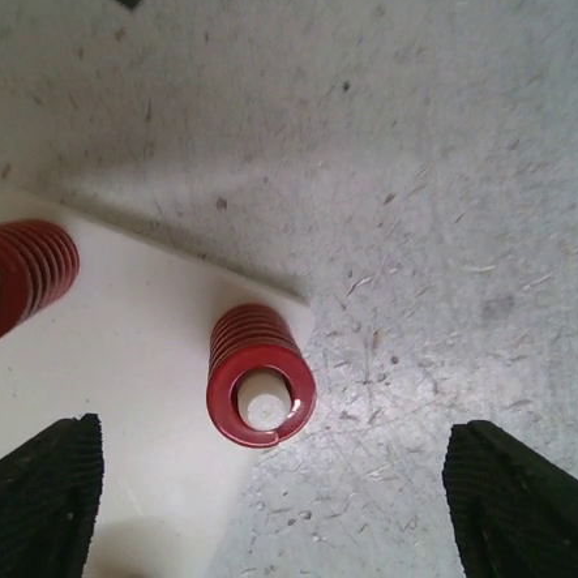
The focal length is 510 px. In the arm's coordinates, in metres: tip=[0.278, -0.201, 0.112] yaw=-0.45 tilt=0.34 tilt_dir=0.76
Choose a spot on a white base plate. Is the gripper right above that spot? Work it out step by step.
White base plate: pixel (119, 350)
Spot straight below the gripper: (265, 387)
Gap right in the picture ≈ -0.049 m
Gap up in the picture ≈ -0.006 m (as if seen from straight overhead; perspective puts the point's pixel above the landing spot)
Picture right, in the arm's axes = (cos(yaw), sin(yaw)) = (cos(-0.45), sin(-0.45)) = (0.900, -0.435)
Picture up, in the arm's axes = (-sin(yaw), cos(yaw)) = (0.435, 0.900)
Move = gap right · picture right + gap up · picture up = -0.049 · (0.900, -0.435) + (-0.006) · (0.435, 0.900) = (-0.047, 0.016) m
Target = tip + move = (0.278, -0.201) + (-0.047, 0.016) = (0.231, -0.185) m
Length of the move = √((-0.047)² + 0.016²) = 0.050 m
Lined up (within 0.02 m)? 0.050 ≥ 0.02, so no
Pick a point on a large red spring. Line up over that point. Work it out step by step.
Large red spring: pixel (29, 257)
Spot straight below the gripper: (265, 387)
Gap right in the picture ≈ -0.063 m
Gap up in the picture ≈ 0.033 m
Picture right, in the arm's axes = (cos(yaw), sin(yaw)) = (cos(-0.45), sin(-0.45)) = (0.900, -0.435)
Picture up, in the arm's axes = (-sin(yaw), cos(yaw)) = (0.435, 0.900)
Move = gap right · picture right + gap up · picture up = -0.063 · (0.900, -0.435) + 0.033 · (0.435, 0.900) = (-0.042, 0.057) m
Target = tip + move = (0.278, -0.201) + (-0.042, 0.057) = (0.236, -0.144) m
Length of the move = √((-0.042)² + 0.057²) = 0.071 m
Already lined up (within 0.02 m)? 0.071 ≥ 0.02, so no
